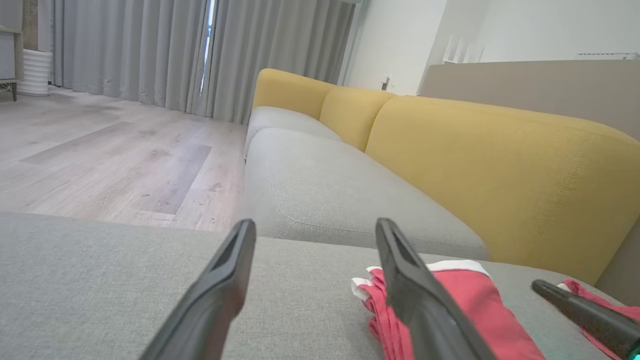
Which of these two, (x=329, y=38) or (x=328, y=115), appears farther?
(x=329, y=38)

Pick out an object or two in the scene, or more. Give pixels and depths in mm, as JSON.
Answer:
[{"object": "garment", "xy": [487, 314], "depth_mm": 258}]

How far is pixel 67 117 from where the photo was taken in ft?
6.771

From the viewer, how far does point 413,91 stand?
1.950 metres

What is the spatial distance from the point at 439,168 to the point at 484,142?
19.1 cm

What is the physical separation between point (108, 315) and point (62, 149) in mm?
1725

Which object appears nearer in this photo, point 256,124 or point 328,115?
point 256,124

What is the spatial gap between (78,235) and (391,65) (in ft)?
7.756

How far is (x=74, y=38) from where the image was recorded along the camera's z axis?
2956mm

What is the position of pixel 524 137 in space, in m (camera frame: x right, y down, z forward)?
(0.522, -0.108, 0.787)

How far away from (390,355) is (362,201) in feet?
1.668

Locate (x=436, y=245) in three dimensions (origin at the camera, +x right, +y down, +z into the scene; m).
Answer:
(0.258, 0.145, 0.669)

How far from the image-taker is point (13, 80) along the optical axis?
2054mm

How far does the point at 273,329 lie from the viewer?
0.244 meters

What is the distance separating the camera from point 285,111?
246.2 centimetres

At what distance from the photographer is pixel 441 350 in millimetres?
59

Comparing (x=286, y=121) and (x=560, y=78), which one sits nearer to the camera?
(x=560, y=78)

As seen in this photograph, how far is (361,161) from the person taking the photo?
118.9cm
